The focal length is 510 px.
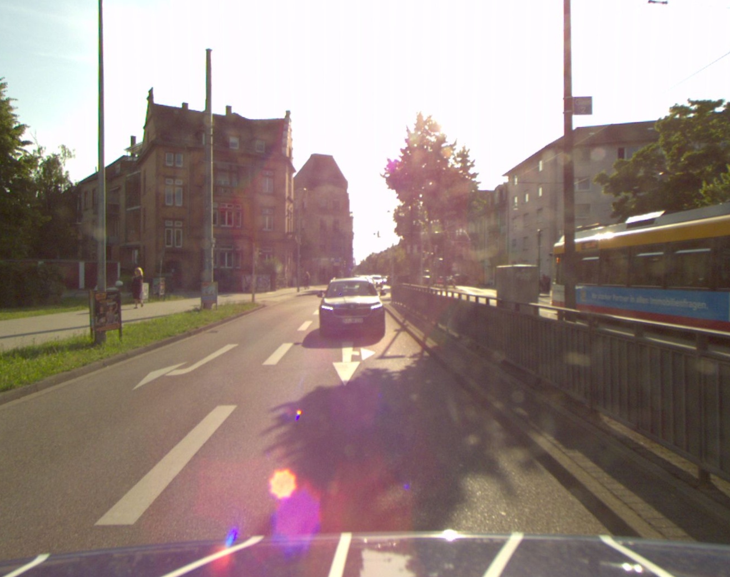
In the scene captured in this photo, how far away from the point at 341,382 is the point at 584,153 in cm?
5446

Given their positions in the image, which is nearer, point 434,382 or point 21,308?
point 434,382

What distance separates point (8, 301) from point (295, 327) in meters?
12.9

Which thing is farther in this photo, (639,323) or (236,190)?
(236,190)

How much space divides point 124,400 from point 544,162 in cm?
5811

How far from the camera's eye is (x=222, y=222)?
44.5 m

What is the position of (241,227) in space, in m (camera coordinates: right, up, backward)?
(-11.36, 5.56, -45.39)

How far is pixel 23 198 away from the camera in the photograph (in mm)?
27803

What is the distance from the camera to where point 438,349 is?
34.7ft

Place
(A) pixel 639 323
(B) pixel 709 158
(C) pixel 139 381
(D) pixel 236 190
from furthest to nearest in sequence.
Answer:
(D) pixel 236 190 → (B) pixel 709 158 → (A) pixel 639 323 → (C) pixel 139 381

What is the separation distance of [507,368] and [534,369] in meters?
1.12

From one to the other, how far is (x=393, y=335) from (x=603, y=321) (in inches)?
332

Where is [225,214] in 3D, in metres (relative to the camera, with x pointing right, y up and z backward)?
(-14.66, 7.73, -51.92)

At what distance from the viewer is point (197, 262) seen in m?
44.5

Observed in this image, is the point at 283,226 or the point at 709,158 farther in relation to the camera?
the point at 283,226

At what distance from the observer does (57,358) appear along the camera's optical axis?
9.65 m

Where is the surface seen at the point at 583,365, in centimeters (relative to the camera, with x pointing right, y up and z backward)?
(201, -71, -478)

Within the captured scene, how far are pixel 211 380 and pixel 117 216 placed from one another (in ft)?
188

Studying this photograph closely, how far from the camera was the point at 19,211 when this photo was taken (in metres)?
26.8

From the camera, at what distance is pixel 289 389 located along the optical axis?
7720 mm

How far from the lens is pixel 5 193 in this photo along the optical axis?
27.0m

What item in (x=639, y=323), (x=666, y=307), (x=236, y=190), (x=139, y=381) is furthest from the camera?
(x=236, y=190)

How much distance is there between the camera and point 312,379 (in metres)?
8.42
